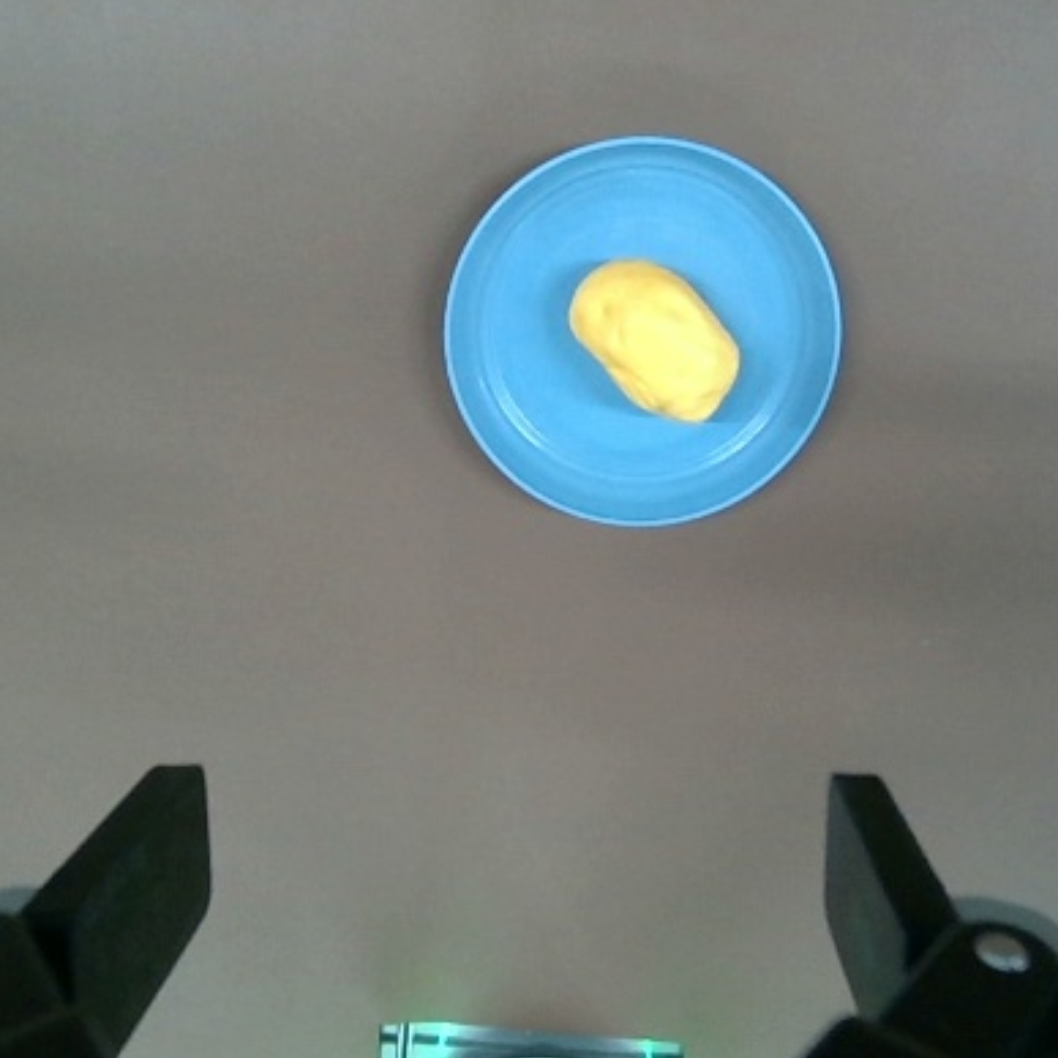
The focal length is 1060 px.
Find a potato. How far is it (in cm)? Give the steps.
Location: (639, 314)
Edge pixels: (596, 268), (717, 408)
Size in the image = √((717 - 596)² + (408 - 268)²) = 185 px
Real size ≈ 9.0 cm
Distance = focal length × real size / size in the image = 1060 × 9.0 / 185 = 51.6 cm
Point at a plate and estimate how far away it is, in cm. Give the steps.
Location: (677, 203)
Edge pixels: (445, 331), (841, 331)
Size in the image = 841 - 445 = 396 px
Real size ≈ 19.9 cm
Distance = focal length × real size / size in the image = 1060 × 19.9 / 396 = 53.3 cm
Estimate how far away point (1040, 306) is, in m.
0.549
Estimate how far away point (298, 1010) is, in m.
0.668
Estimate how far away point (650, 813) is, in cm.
62.9
